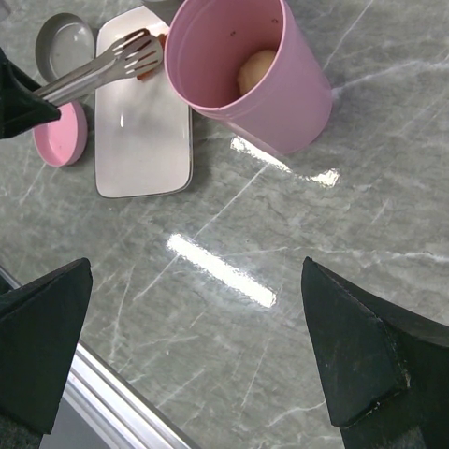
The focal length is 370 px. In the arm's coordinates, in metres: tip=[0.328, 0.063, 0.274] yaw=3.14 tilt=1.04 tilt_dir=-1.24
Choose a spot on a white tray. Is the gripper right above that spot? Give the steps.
White tray: at (142, 121)
Spot straight below the gripper: (330, 257)
Offset right in the image ≈ -0.237 m
Offset up in the image ≈ 0.181 m
Image right, in the arm's axes = (cos(yaw), sin(yaw)) = (cos(3.14), sin(3.14)) = (-1.000, 0.002)
Image up, in the arm's axes = (-sin(yaw), cos(yaw)) = (-0.002, -1.000)
Move = offset right · image right + offset up · image up = -0.237 · (-1.000, 0.002) + 0.181 · (-0.002, -1.000) = (0.237, -0.181) m
New position = tip + move = (0.328, 0.063) + (0.237, -0.181) = (0.565, -0.118) m
Distance to move = √(0.237² + (-0.181)²) = 0.298 m
Lined up (within 0.02 m)? 0.298 ≥ 0.02, so no
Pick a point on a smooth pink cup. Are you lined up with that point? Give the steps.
Smooth pink cup: at (215, 35)
Spot straight below the gripper: (330, 257)
Offset right in the image ≈ -0.074 m
Offset up in the image ≈ 0.204 m
Image right, in the arm's axes = (cos(yaw), sin(yaw)) = (cos(3.14), sin(3.14)) = (-1.000, 0.002)
Image up, in the arm's axes = (-sin(yaw), cos(yaw)) = (-0.002, -1.000)
Move = offset right · image right + offset up · image up = -0.074 · (-1.000, 0.002) + 0.204 · (-0.002, -1.000) = (0.074, -0.204) m
New position = tip + move = (0.328, 0.063) + (0.074, -0.204) = (0.402, -0.141) m
Distance to move = √(0.074² + (-0.204)²) = 0.217 m
Lined up (within 0.02 m)? 0.217 ≥ 0.02, so no
